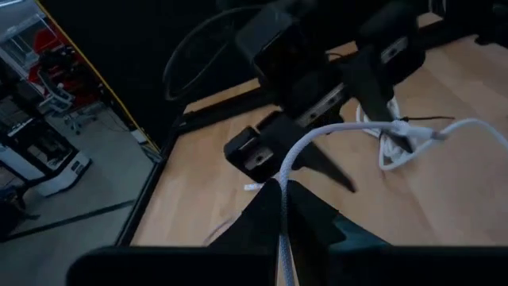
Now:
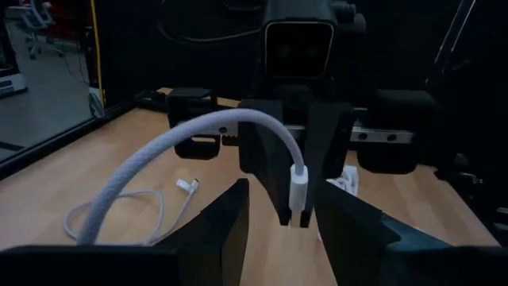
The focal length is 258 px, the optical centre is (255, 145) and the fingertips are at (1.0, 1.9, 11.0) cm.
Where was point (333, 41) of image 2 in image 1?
[300, 32]
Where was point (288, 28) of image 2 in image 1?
[267, 50]
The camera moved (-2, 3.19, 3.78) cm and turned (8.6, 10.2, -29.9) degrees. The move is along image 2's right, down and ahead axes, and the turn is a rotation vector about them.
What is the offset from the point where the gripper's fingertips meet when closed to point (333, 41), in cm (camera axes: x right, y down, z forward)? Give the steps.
In image 1: (300, 32)
Lens distortion: small
With the camera's turn undone = (300, 32) rotated by (-8.6, -10.2, 29.9) degrees = (292, 100)
Parallax in y = 100 - 41 = 59 px
Pixels from centre = 100 - 145 = -45 px
Depth = (focal length * move down - pixels from centre * move ahead) / parallax = (258 * 3.19 - (-45) * 3.78) / 59 = (823.02 - (-170.1)) / 59 = 993.12 / 59 = 16.8 cm
Right of the camera = (x - centre x) * depth / focal length = (333 - 255) * 16.8 / 258 = 5.1 cm
Down from the camera = (y - centre y) * depth / focal length = (41 - 145) * 16.8 / 258 = -6.8 cm
From the fingertips = (right, down, depth) - fingertips = (5.1, -6.8, 16.8) - (1.0, 1.9, 11.0) = (4.1, -8.7, 5.8) cm
Between the fingers? no
